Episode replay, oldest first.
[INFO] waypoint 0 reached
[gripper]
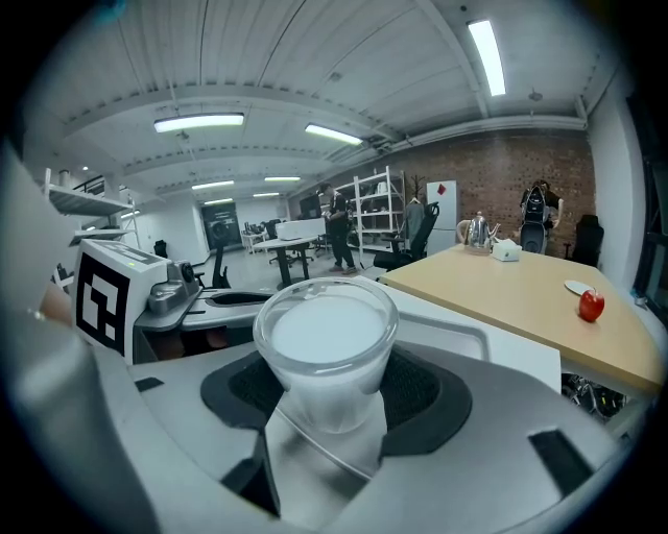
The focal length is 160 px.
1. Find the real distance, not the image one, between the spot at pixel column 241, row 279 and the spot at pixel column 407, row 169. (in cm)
It's about 447 cm.
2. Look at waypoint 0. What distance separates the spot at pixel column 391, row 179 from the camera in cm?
That's 346 cm.
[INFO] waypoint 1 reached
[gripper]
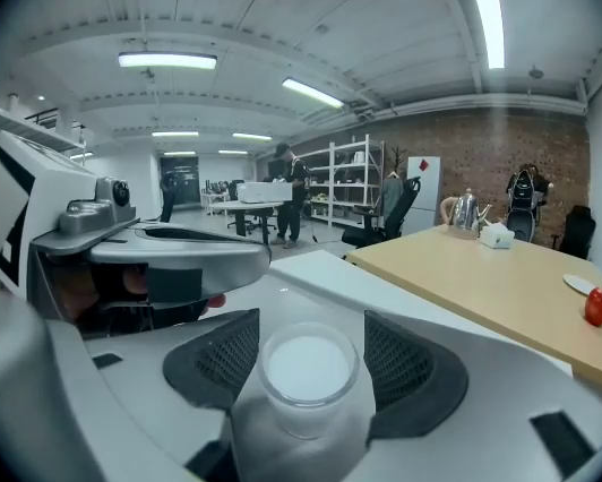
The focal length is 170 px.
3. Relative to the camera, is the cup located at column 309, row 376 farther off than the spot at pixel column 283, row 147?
no
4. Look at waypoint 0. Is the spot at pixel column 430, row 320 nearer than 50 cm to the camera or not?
yes
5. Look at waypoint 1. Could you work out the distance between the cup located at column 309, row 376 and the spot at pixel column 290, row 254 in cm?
I get 231 cm.
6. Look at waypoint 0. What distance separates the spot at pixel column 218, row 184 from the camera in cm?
I'd say 364 cm.
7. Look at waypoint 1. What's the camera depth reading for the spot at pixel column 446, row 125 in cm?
Its depth is about 202 cm.
